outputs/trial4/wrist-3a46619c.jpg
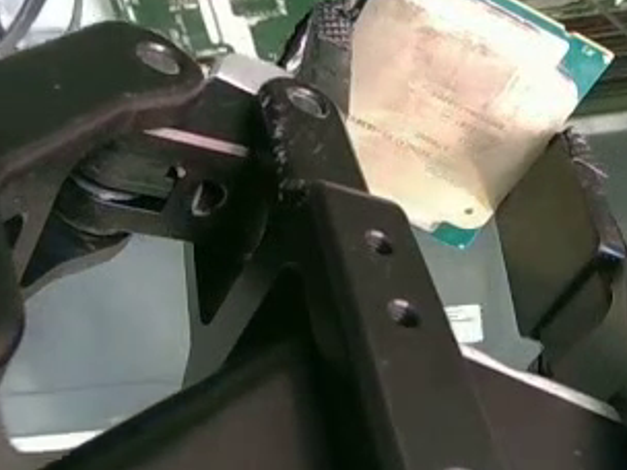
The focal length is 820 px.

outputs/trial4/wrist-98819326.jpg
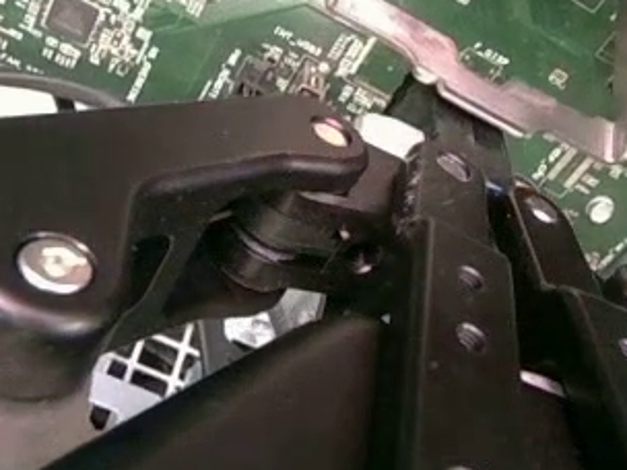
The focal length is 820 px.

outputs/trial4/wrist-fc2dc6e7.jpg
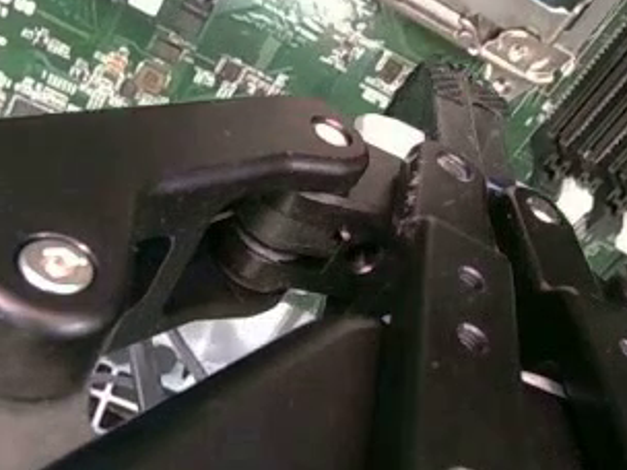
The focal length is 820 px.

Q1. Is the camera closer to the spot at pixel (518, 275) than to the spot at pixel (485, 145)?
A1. yes

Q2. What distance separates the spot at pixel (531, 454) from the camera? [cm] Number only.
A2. 7.2

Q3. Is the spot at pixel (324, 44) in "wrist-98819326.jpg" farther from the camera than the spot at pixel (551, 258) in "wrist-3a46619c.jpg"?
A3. yes

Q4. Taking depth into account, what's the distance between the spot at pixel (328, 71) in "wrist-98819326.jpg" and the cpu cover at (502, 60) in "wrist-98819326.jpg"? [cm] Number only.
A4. 4.3

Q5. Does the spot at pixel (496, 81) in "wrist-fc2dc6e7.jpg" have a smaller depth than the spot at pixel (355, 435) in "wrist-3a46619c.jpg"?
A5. no

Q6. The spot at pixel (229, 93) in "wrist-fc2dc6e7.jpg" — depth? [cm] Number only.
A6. 21.1

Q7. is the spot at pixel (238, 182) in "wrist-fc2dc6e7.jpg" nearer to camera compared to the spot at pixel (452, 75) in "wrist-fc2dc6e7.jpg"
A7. yes

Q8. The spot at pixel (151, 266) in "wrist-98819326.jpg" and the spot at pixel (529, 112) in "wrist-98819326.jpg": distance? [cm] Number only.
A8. 8.8

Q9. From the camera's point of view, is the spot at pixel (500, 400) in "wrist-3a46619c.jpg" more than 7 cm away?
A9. yes

